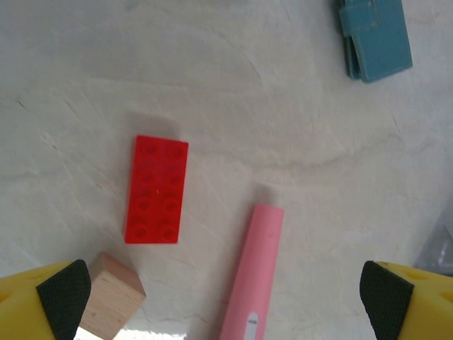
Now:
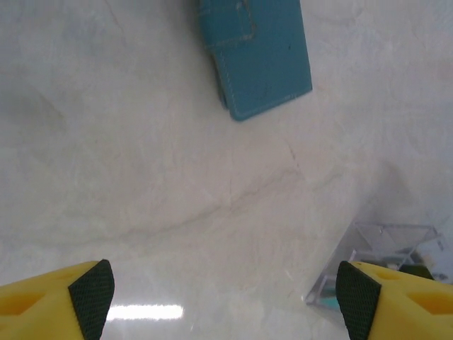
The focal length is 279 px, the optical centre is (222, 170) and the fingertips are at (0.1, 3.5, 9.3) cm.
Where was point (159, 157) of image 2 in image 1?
[310, 111]
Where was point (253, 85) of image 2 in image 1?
[376, 57]
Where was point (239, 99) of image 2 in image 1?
[369, 66]
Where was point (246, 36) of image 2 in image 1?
[373, 23]
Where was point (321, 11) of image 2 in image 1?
[411, 13]
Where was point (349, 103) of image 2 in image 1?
[434, 85]
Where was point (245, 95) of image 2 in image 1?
[372, 64]
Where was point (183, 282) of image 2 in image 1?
[323, 214]
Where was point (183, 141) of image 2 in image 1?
[324, 101]
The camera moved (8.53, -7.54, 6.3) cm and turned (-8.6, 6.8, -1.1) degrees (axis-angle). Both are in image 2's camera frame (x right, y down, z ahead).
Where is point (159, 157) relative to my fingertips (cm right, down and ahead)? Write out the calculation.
Same point in image 1: (310, 111)
Lens distortion: small
With the camera's turn undone = (310, 111) rotated by (8.6, -6.8, 1.1) degrees = (279, 69)
Parallax in x = 279 - 159 = 120 px
Pixels from centre = 279 - 222 = 57 px
Depth = (focal length * move right - pixels from centre * move ahead) / parallax = (279 * 8.53 - 57 * 6.3) / 120 = (2379.87 - 359.1) / 120 = 2020.77 / 120 = 16.8 cm
Right of the camera = (x - centre x) * depth / focal length = (159 - 222) * 16.8 / 279 = -3.8 cm
Down from the camera = (y - centre y) * depth / focal length = (157 - 170) * 16.8 / 279 = -0.8 cm
Offset = (right, down, depth) - fingertips = (-3.8, -0.8, 16.8) - (0.1, 3.5, 9.3) = (-3.9, -4.3, 7.5) cm
Between the fingers? no
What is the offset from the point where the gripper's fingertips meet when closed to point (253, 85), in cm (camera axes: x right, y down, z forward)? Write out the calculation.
Same point in image 1: (376, 57)
Lens distortion: small
With the camera's turn undone = (376, 57) rotated by (8.6, -6.8, 1.1) degrees = (347, 16)
Parallax in x = 347 - 253 = 94 px
Pixels from centre = 347 - 222 = 125 px
Depth = (focal length * move right - pixels from centre * move ahead) / parallax = (279 * 8.53 - 125 * 6.3) / 94 = (2379.87 - 787.5) / 94 = 1592.37 / 94 = 16.9 cm
Right of the camera = (x - centre x) * depth / focal length = (253 - 222) * 16.9 / 279 = 1.9 cm
Down from the camera = (y - centre y) * depth / focal length = (85 - 170) * 16.9 / 279 = -5.1 cm
Offset = (right, down, depth) - fingertips = (1.9, -5.1, 16.9) - (0.1, 3.5, 9.3) = (1.8, -8.6, 7.6) cm
Between the fingers? no
